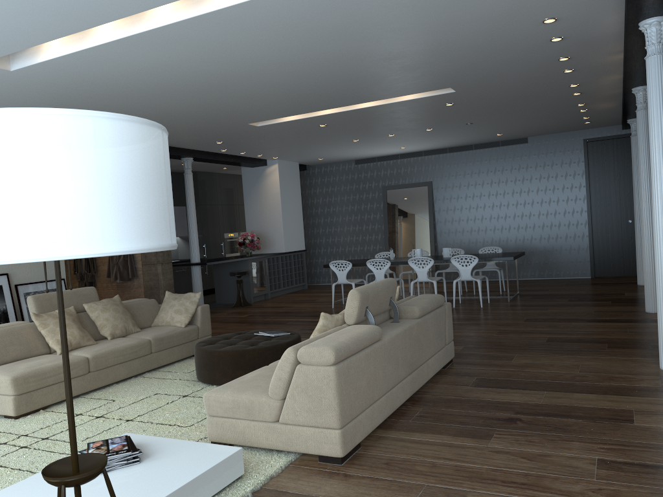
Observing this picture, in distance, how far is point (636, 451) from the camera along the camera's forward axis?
3.25 meters

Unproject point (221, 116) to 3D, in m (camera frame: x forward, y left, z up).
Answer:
(7.73, 1.49, 1.77)

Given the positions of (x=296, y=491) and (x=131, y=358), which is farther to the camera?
(x=131, y=358)

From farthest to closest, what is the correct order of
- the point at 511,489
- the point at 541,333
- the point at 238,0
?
the point at 541,333 > the point at 238,0 > the point at 511,489

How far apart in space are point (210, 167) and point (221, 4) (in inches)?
373

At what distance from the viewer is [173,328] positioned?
6520 mm

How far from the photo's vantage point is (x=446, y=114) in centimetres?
875

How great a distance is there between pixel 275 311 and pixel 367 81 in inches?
195

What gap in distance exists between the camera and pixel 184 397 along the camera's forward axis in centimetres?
498

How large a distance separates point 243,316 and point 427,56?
569cm

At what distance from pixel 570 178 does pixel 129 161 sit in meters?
11.6

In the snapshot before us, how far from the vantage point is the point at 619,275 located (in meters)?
11.5

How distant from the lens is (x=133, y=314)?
6.59m

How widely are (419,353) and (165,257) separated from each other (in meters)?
5.89

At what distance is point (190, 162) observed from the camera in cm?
1071

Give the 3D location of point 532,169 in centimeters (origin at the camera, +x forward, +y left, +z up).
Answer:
(1203, -421, 166)

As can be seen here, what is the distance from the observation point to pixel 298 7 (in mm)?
4147

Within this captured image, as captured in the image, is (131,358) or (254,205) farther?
(254,205)

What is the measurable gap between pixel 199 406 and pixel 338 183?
991cm

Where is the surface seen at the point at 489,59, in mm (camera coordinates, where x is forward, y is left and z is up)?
(5882, -1622, 1940)

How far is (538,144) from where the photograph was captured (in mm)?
11956

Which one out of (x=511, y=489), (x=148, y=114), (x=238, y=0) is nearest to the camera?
(x=511, y=489)

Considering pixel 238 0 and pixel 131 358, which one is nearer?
pixel 238 0
